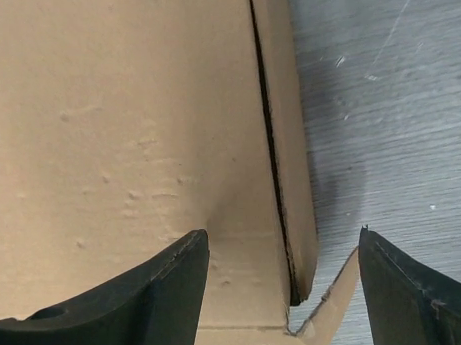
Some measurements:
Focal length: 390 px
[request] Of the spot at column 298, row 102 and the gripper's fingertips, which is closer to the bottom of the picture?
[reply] The gripper's fingertips are closer to the bottom edge than the spot at column 298, row 102.
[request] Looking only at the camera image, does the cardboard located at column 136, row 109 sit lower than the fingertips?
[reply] No.
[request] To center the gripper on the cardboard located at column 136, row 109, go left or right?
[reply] The cardboard is positioned to the gripper's left.
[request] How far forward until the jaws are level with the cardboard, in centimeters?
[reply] For the fingertips to be even with the cardboard, the arm must advance 3.9 cm.
